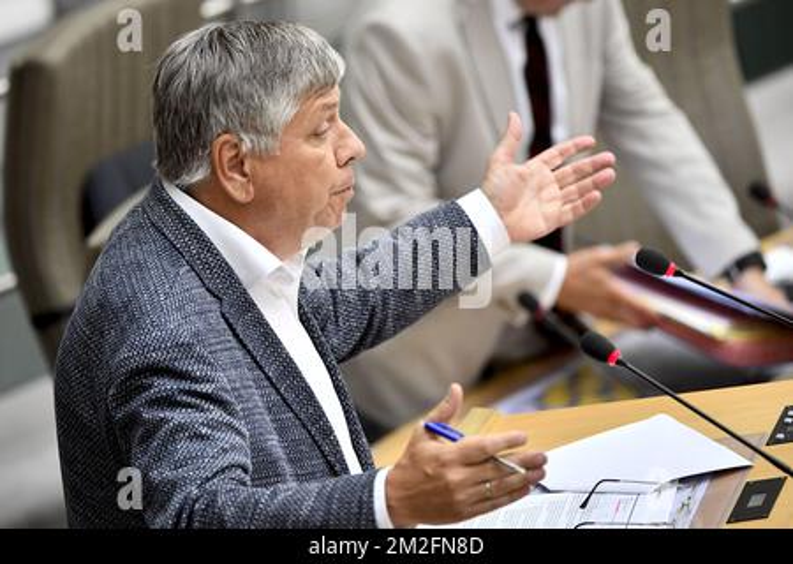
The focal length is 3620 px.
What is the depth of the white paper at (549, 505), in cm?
324.4
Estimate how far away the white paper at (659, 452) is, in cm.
336.5
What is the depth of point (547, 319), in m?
5.73
